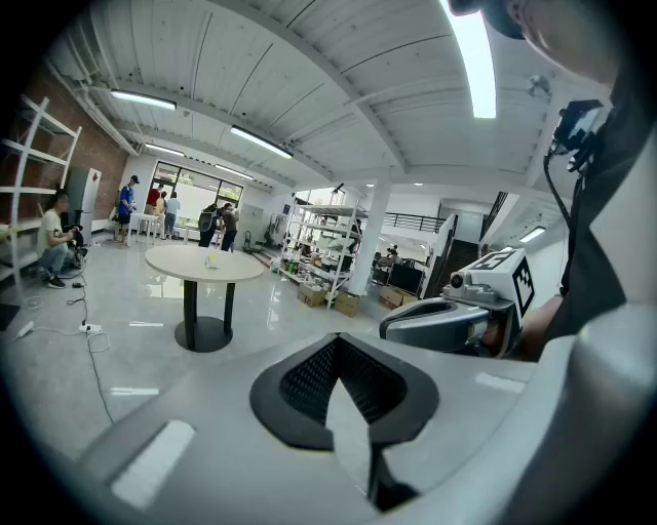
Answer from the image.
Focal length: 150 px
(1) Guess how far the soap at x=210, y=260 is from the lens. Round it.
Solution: 96 centimeters or so.
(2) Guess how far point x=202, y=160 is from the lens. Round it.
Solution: 396 centimeters or so.
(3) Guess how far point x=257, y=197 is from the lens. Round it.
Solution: 580 centimeters or so.
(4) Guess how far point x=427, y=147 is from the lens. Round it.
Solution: 185 centimeters or so.
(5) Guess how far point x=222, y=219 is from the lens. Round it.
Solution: 360 centimeters or so.
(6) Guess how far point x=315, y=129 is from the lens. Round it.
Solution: 219 centimeters or so.
